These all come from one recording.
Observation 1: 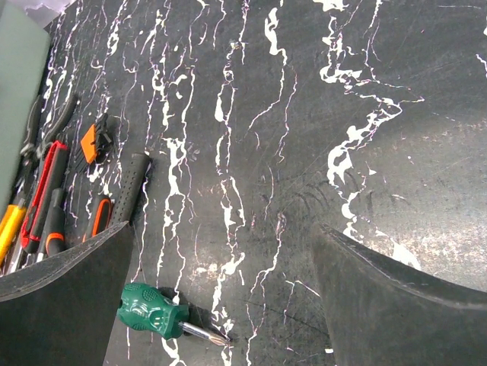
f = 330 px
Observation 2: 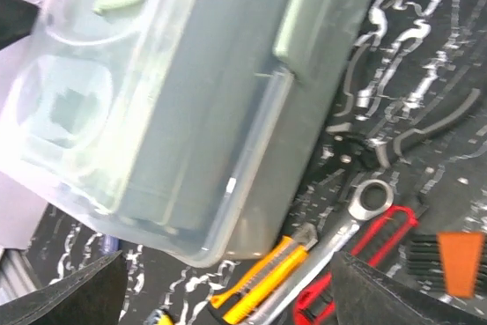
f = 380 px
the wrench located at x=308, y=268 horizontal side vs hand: right
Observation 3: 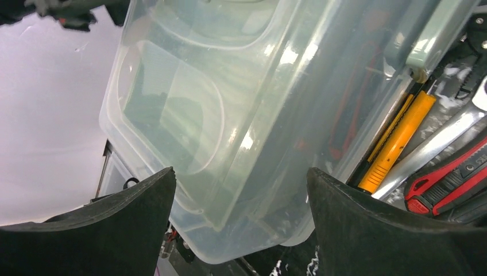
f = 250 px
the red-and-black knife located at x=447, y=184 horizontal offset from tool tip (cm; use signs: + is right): 20.6
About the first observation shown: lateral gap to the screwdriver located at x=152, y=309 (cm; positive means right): -4.5
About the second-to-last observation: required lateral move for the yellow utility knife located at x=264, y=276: right
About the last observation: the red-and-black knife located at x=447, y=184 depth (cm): 23.9
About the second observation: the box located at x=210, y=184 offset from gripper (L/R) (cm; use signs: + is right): -0.7
